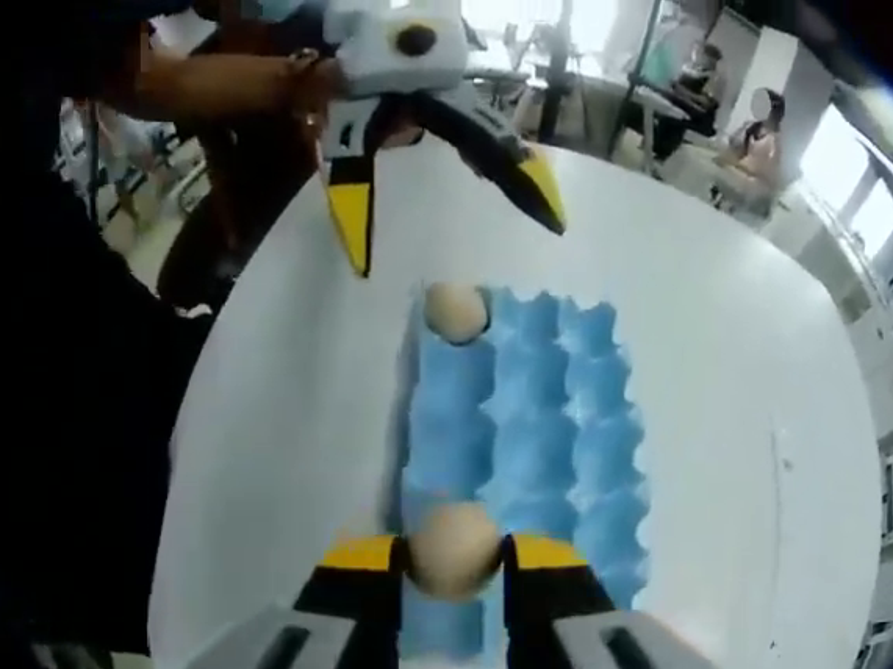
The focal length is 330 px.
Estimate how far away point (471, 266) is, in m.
0.275
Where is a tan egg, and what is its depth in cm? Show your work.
Position in the image: (454, 308)
Endpoints: (424, 314), (487, 314)
Span in the image = 487 - 424 = 63 px
Real span ~ 4.0 cm
Distance from the camera = focal length * real span / span in the image = 330 * 4.0 / 63 = 21.0 cm
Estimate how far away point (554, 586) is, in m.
0.068
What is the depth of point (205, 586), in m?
0.148
